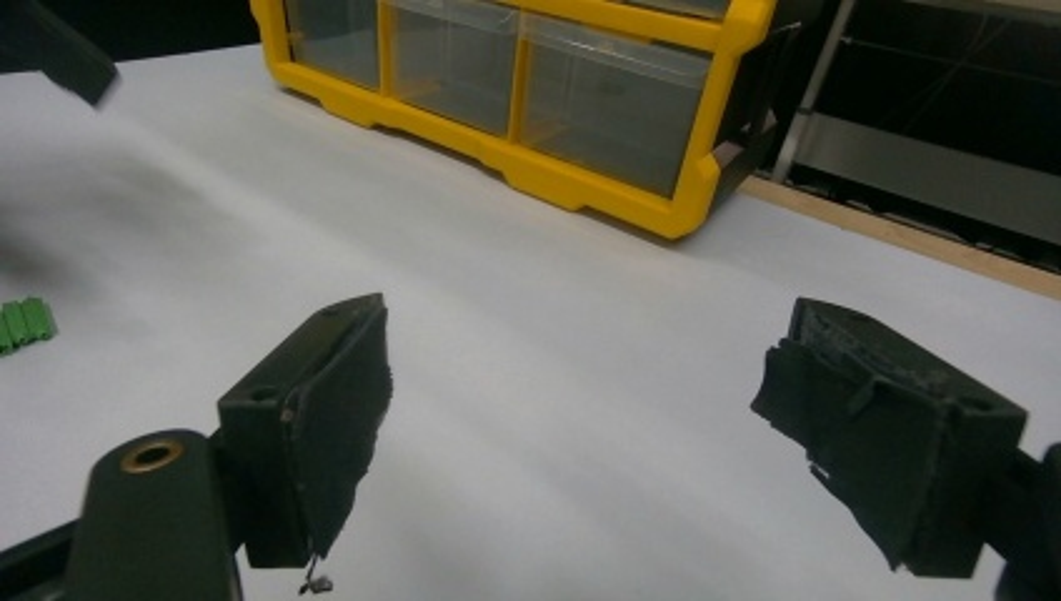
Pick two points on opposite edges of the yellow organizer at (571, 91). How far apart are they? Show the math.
True size: about 30.8 cm
Edge pixels: (346, 118), (766, 118)
Size in the image = 766 - 346 = 420 px
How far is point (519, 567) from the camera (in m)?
0.16
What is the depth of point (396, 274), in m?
0.28
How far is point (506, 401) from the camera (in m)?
0.22
